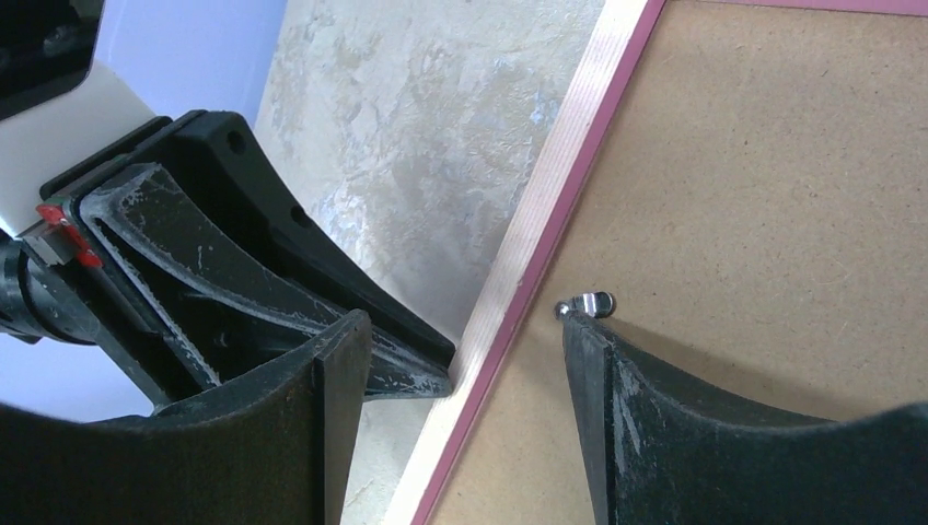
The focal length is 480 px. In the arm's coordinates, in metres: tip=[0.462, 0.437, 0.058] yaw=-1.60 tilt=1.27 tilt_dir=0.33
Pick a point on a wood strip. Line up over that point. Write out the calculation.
Wood strip: at (626, 22)
Going straight down, the gripper lands at: (529, 324)
Gap right in the image ≈ 0.050 m
Gap up in the image ≈ 0.087 m
Image right, in the arm's axes = (cos(yaw), sin(yaw)) = (cos(-1.60), sin(-1.60)) = (-0.029, -1.000)
Image up, in the arm's axes = (-sin(yaw), cos(yaw)) = (1.000, -0.029)
Move = gap right · image right + gap up · image up = 0.050 · (-0.029, -1.000) + 0.087 · (1.000, -0.029) = (0.086, -0.053) m
Target = tip + move = (0.462, 0.437) + (0.086, -0.053) = (0.548, 0.384) m
Distance to move = √(0.086² + (-0.053)²) = 0.101 m
Lined up to begin with (within 0.02 m)? 0.101 ≥ 0.02, so no
